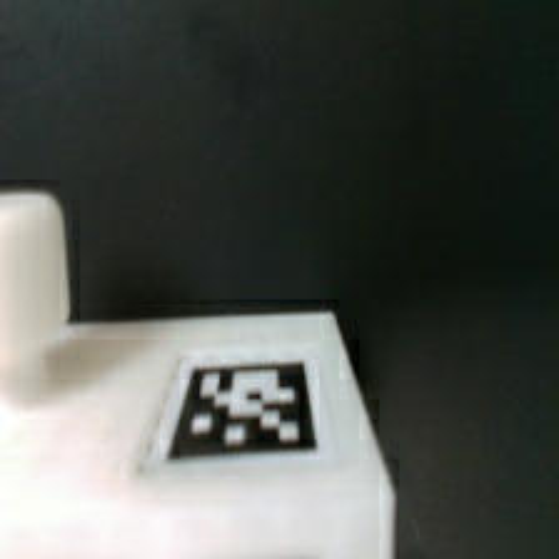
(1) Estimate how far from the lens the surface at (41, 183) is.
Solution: From the lens, the surface at (41, 183) is about 82 millimeters away.
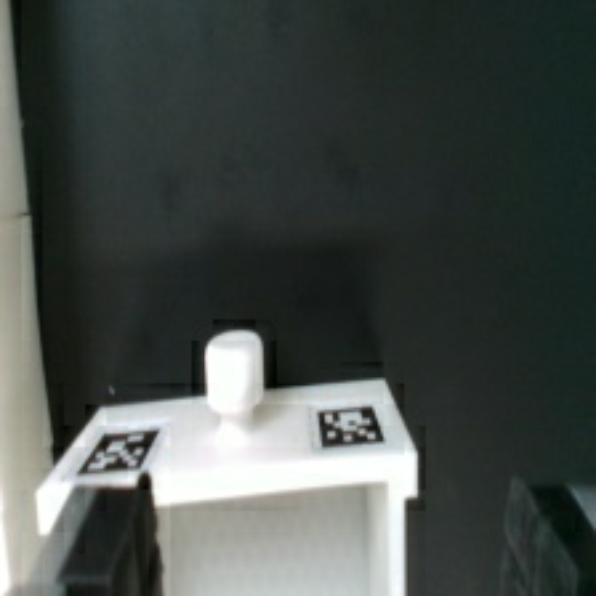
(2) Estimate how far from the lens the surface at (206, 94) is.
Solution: From the lens, the surface at (206, 94) is about 151 millimeters away.
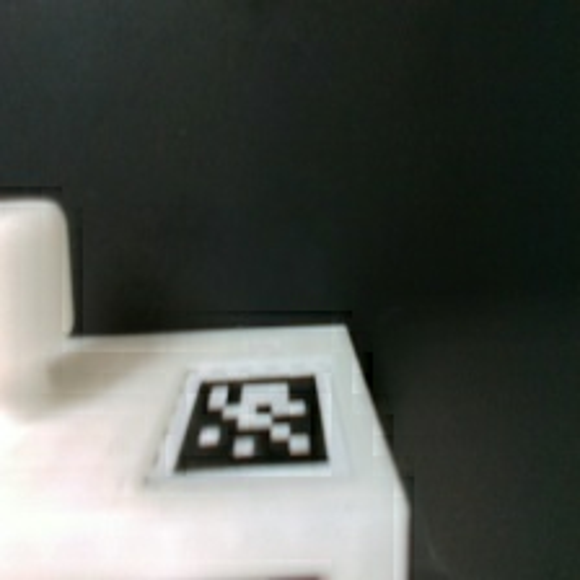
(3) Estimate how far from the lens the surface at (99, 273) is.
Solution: From the lens, the surface at (99, 273) is about 85 millimeters away.
